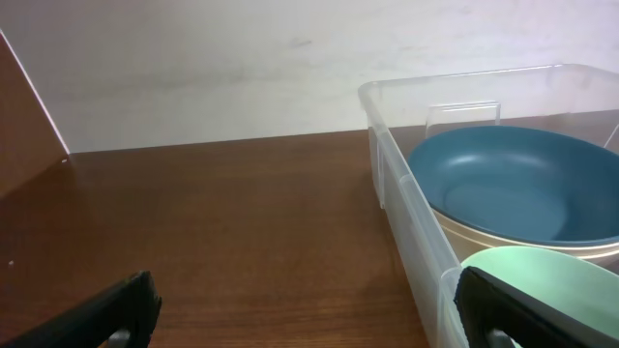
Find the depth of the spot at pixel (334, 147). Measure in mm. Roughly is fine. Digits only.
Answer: 567
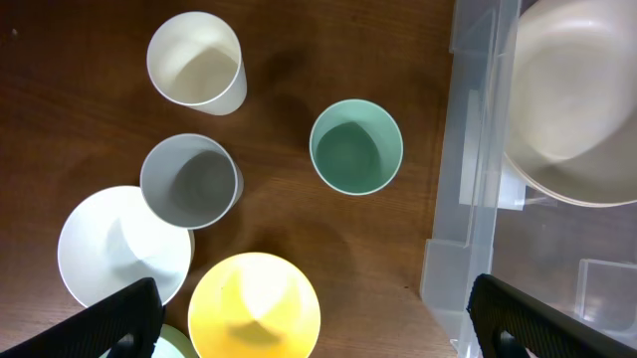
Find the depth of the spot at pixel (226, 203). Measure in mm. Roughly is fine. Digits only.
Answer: 334
